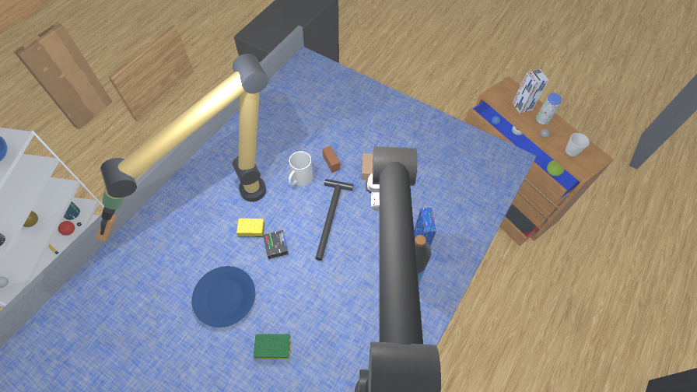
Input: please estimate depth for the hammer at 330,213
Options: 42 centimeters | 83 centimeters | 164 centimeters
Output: 164 centimeters
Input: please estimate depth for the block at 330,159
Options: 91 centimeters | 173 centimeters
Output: 173 centimeters
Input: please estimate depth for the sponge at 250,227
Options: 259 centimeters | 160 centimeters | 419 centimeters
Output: 160 centimeters
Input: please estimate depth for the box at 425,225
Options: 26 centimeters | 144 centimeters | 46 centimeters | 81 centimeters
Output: 144 centimeters
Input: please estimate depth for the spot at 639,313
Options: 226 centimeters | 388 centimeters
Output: 226 centimeters
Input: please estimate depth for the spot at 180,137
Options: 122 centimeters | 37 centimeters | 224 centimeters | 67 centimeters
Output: 122 centimeters
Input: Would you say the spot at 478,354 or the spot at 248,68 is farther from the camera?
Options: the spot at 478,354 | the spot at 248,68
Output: the spot at 478,354
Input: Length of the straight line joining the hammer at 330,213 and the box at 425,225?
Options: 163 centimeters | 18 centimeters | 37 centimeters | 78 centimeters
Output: 37 centimeters
